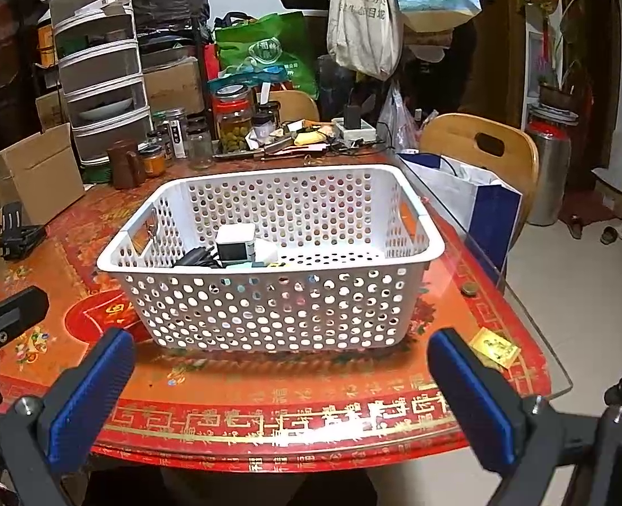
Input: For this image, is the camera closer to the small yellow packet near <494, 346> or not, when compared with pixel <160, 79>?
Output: yes
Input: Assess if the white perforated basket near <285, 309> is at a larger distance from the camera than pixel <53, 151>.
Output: no
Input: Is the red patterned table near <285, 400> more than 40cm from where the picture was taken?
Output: no
